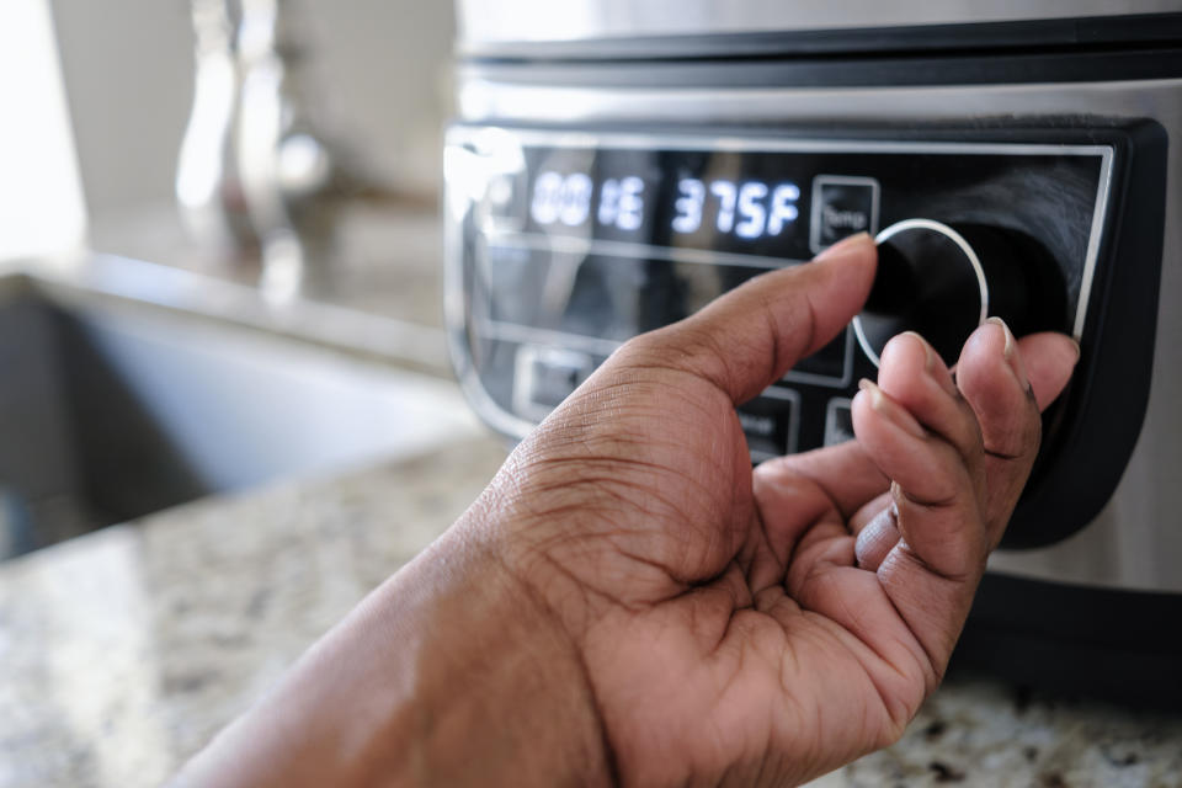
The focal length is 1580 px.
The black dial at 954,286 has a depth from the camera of 388mm.
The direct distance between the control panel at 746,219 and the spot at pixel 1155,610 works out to 147mm.
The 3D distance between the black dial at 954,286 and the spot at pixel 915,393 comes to 70mm.
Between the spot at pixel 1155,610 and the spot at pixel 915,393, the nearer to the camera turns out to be the spot at pixel 915,393.
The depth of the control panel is 432mm.
